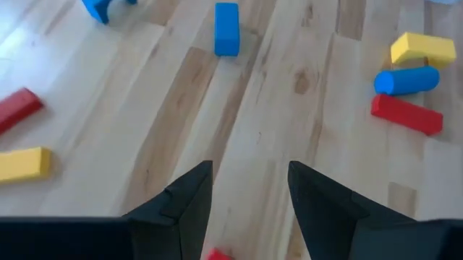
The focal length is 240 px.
1. Looking at the gripper, is the yellow block near (24, 163) off to its left or its right?
My answer: left.
2. The gripper tips — how far from the red block near (393, 109)?
251 mm, roughly.
3. what is distance of the yellow block near (24, 163) to the camera
Its depth is about 230 mm.
